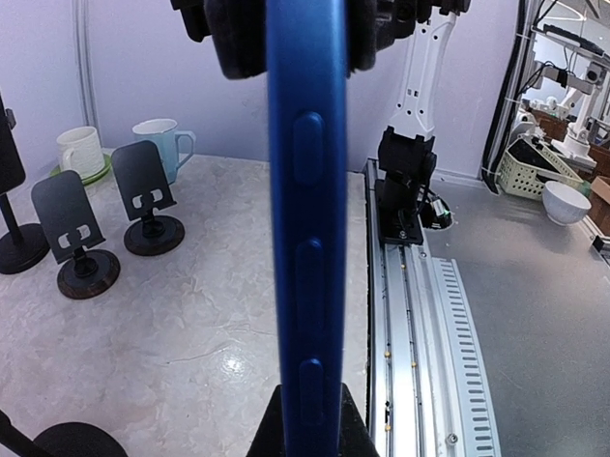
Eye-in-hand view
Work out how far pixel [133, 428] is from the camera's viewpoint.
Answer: 24.5 centimetres.
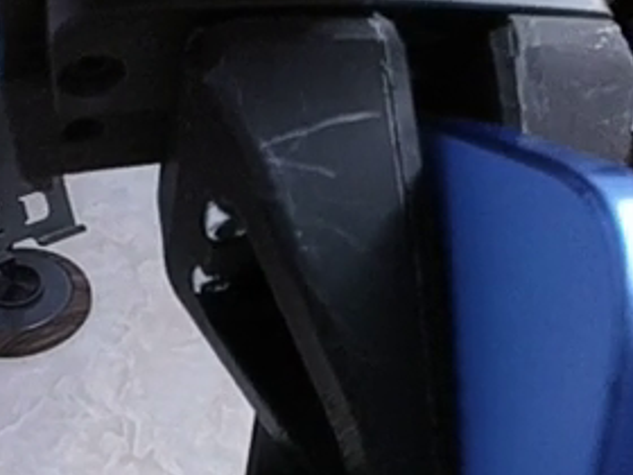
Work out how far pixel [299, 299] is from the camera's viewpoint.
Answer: 8.3 centimetres.
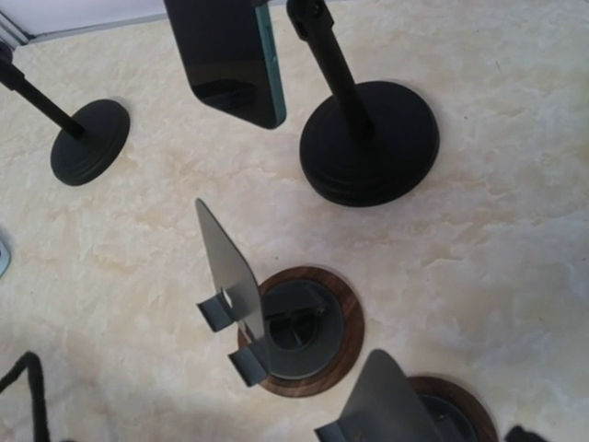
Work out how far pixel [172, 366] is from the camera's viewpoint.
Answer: 35.6 centimetres.
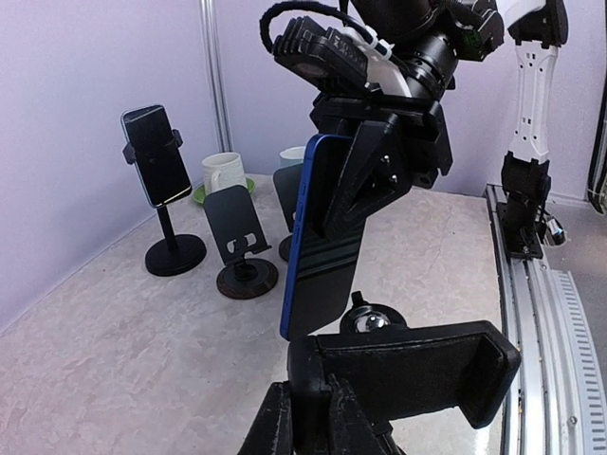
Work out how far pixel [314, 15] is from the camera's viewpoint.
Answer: 69.0 centimetres.
